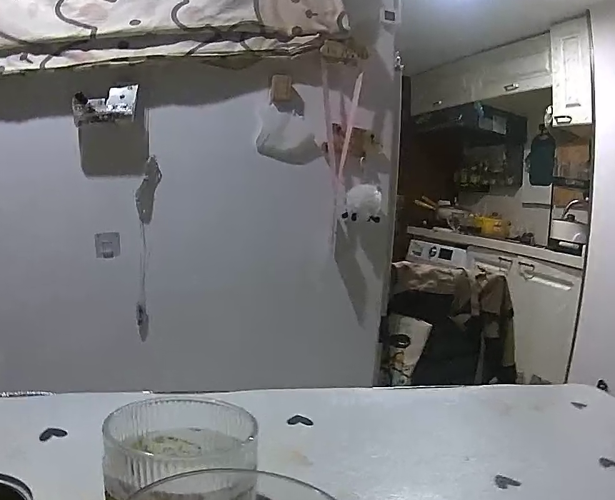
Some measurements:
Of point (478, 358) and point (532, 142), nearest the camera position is point (478, 358).
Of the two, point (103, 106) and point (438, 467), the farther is point (103, 106).
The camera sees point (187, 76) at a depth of 1.2 metres.
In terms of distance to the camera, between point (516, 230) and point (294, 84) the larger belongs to point (516, 230).
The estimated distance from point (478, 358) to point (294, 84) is 0.9 metres.
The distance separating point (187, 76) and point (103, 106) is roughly 0.2 metres.
